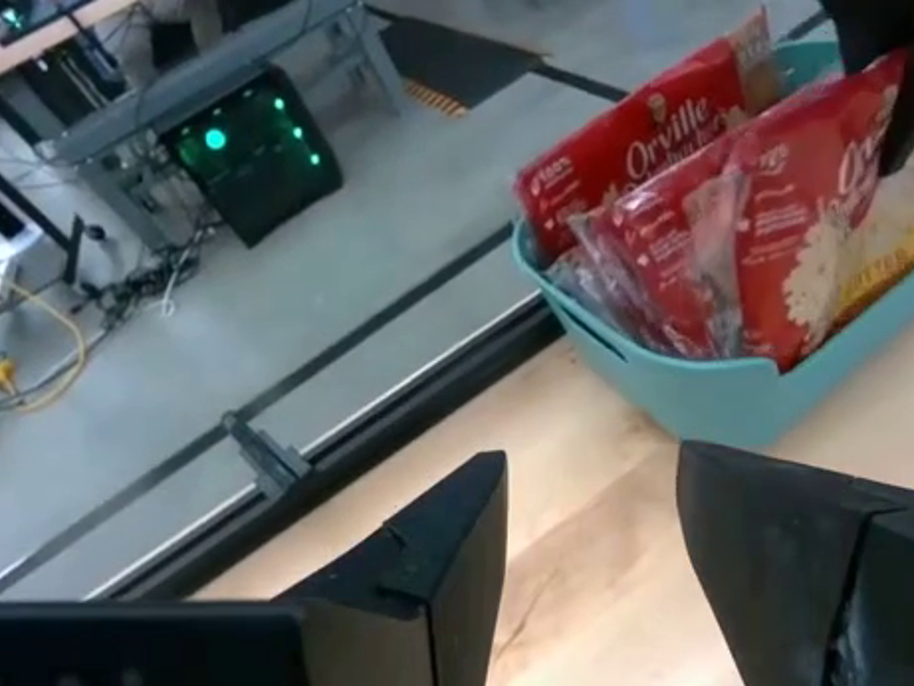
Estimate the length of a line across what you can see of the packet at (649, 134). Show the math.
True span: about 14.6 cm
Edges: (529, 220), (773, 46)
Span in pixels = sqrt((773 - 529)^2 + (220 - 46)^2) = 300 px
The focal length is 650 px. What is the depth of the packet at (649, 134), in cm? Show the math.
Depth = focal length * true span / span in pixels = 650 * 14.6 / 300 = 31.6 cm
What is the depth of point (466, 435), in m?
0.341
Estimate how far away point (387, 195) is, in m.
2.252
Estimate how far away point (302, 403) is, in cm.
164.6
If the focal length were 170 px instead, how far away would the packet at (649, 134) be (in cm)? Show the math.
Depth = focal length * true span / span in pixels = 170 * 14.6 / 300 = 8.3 cm
